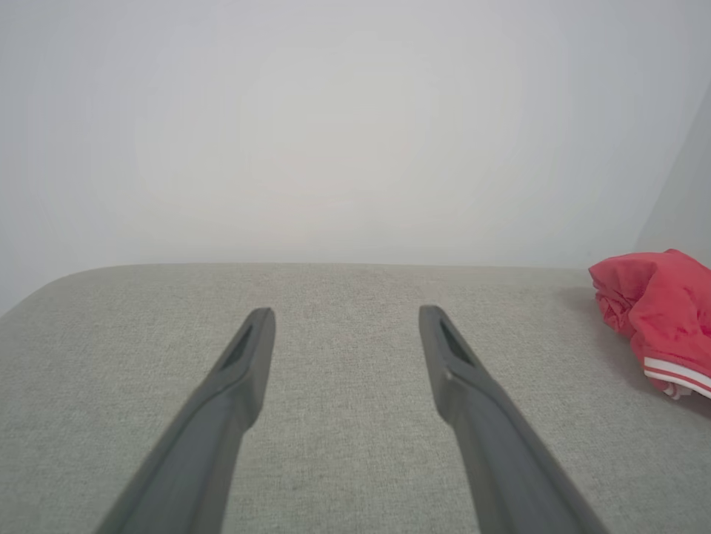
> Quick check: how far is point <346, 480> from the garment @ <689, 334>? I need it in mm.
300
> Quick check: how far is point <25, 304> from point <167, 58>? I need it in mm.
362
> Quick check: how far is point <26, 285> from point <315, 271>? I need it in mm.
561
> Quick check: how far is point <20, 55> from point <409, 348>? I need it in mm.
630
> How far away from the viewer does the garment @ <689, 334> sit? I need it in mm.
295
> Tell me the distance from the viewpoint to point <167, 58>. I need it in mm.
486
